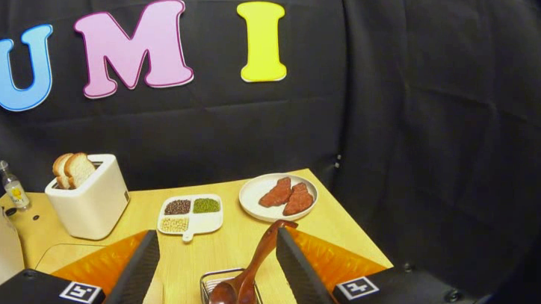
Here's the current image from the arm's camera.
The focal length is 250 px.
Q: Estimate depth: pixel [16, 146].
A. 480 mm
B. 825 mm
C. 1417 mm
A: A
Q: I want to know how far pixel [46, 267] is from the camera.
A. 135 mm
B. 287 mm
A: B
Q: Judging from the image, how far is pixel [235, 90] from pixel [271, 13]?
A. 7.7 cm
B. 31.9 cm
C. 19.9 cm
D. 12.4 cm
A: B
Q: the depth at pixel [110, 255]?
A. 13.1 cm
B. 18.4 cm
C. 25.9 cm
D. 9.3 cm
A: D
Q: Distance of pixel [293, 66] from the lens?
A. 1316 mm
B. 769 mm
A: B
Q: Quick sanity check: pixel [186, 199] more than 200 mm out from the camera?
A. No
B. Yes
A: B
